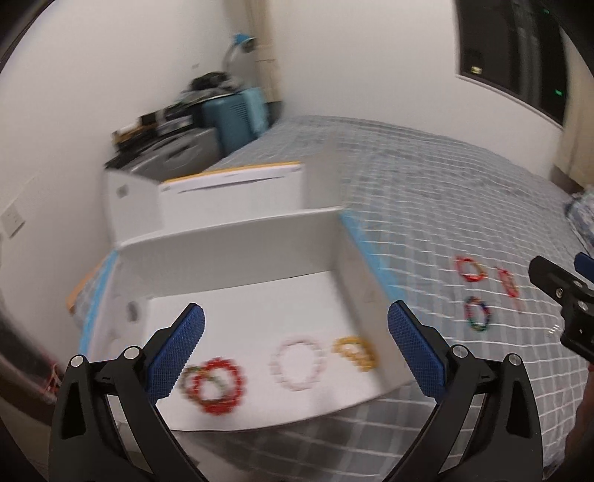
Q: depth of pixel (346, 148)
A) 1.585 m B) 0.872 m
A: B)
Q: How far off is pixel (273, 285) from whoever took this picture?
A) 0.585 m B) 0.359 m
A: B)
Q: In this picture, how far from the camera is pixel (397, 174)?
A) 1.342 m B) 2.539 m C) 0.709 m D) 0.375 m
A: C)
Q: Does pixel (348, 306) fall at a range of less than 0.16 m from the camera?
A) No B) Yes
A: A)
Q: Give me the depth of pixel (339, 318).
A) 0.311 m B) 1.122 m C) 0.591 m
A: A)
